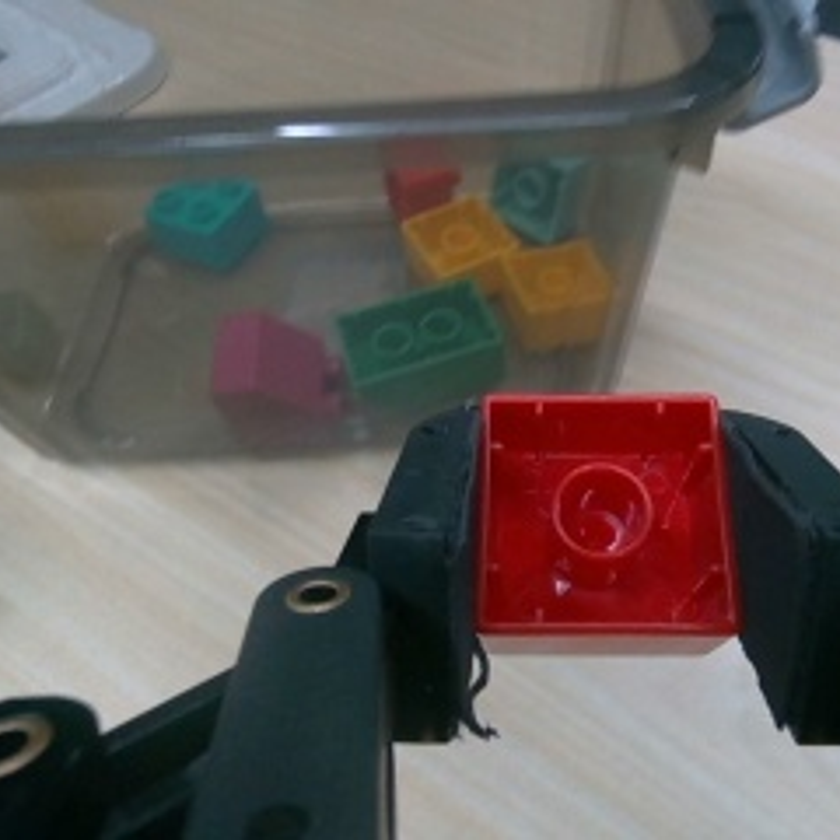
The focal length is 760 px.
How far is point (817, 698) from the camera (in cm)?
7.5
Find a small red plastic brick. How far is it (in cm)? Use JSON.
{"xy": [603, 579], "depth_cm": 9.3}
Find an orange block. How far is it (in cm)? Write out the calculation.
Pixel: (460, 239)
Edge pixels: (402, 231), (512, 250)
Size in pixels = √((512 - 402)² + (250 - 231)²) = 112 px
Real size ≈ 2.5 cm
Distance from the camera = focal length · real size / size in pixels = 760 · 2.5 / 112 = 17.0 cm
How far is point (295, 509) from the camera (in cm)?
23.9
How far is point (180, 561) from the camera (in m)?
0.228
